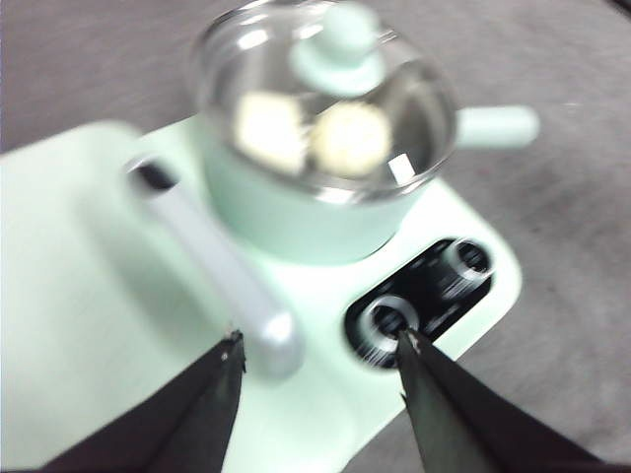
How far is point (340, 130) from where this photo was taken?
29.6cm

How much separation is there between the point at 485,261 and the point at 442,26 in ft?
1.30

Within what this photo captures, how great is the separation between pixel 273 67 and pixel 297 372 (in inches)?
7.95

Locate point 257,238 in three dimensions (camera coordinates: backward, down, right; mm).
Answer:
(-287, 1, -42)

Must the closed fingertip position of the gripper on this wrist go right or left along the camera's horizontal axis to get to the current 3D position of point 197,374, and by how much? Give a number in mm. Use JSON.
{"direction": "left", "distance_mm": 27}

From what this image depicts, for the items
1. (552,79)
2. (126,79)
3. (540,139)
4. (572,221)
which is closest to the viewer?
(126,79)

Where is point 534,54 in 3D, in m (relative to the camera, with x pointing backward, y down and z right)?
(-0.591, -0.240, 0.278)

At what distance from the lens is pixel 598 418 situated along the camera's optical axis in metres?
0.35

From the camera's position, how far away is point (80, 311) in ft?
0.74

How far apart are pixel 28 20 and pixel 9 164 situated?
26.9cm

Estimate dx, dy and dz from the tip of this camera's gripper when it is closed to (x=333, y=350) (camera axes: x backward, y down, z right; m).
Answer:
(-0.153, 0.041, 0.006)

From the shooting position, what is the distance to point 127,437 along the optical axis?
2.95 inches

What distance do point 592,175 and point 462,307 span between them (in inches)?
11.74

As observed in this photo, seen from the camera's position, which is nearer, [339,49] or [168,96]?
[339,49]

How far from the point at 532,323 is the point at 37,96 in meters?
0.47

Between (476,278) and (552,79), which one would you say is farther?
(552,79)

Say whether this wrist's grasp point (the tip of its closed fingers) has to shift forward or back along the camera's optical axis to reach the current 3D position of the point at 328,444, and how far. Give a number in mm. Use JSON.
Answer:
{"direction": "forward", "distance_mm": 99}

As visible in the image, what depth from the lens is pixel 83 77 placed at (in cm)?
41.4

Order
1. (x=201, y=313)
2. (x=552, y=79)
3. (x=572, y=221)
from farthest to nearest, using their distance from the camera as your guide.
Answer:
1. (x=552, y=79)
2. (x=572, y=221)
3. (x=201, y=313)

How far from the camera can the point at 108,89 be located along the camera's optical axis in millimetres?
414

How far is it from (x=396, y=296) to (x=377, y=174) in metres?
0.09

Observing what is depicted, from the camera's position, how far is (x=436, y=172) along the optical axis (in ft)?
0.85

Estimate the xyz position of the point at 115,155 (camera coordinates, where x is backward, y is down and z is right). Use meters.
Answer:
(-0.276, -0.050, -0.127)

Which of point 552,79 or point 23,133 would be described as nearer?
point 23,133

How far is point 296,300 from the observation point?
28.8 cm

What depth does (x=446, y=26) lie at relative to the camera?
0.58 m

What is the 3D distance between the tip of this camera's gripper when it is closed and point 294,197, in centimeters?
12.5
